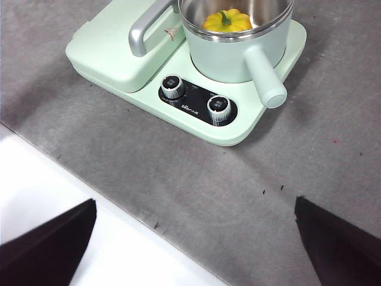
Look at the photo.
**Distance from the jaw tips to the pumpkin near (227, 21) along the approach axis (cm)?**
Around 33.0cm to go.

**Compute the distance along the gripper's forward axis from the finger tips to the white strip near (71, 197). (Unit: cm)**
26.2cm more.

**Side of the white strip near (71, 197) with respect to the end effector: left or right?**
Going by the photo, left.

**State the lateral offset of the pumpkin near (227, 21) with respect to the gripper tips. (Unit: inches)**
My estimate is 1.9in to the right.

